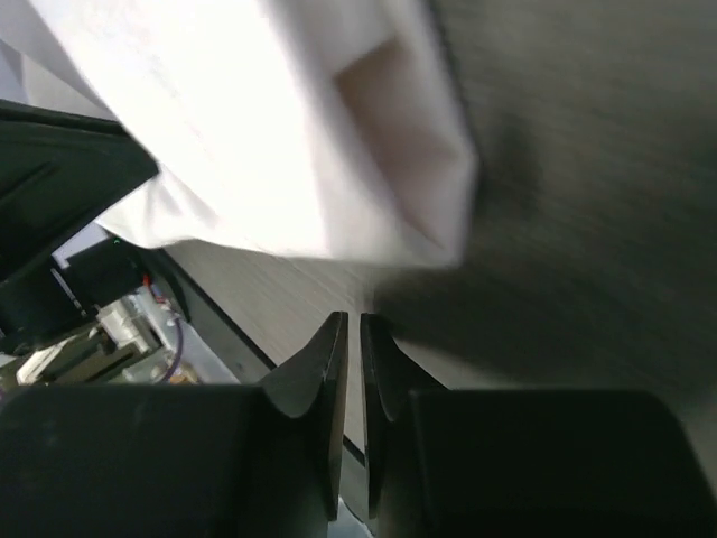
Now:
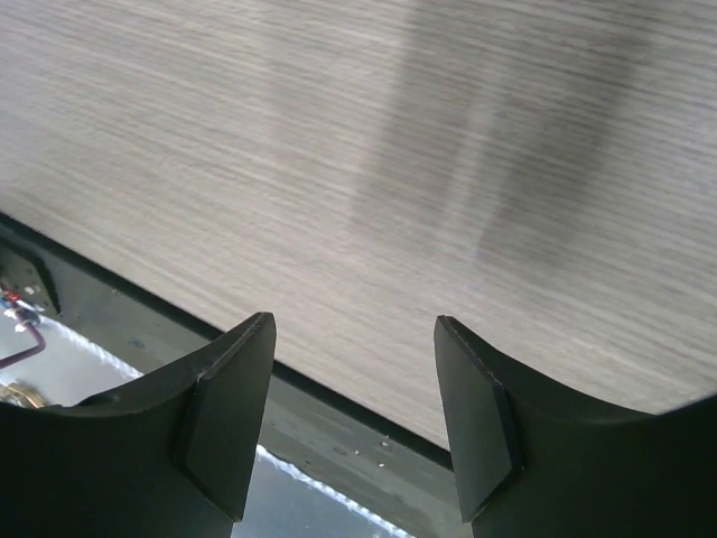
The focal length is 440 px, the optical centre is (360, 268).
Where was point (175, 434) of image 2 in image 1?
on the gripper
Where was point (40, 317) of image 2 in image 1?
[182, 320]
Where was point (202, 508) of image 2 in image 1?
on the gripper
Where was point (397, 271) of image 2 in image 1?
hidden
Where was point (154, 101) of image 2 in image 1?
hidden
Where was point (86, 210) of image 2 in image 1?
[197, 254]
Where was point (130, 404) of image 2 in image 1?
on the gripper
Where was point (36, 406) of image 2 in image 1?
[193, 380]
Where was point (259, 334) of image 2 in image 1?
on the gripper
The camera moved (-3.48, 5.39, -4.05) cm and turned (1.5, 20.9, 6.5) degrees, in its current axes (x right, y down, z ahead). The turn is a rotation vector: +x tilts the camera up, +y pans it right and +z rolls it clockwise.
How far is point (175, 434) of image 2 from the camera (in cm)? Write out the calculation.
Match in image 1: it moves with the camera, so can't triangulate
Depth ~ 7.0 cm
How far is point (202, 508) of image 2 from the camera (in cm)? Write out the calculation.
Match in image 1: it moves with the camera, so can't triangulate
Depth ~ 8.2 cm
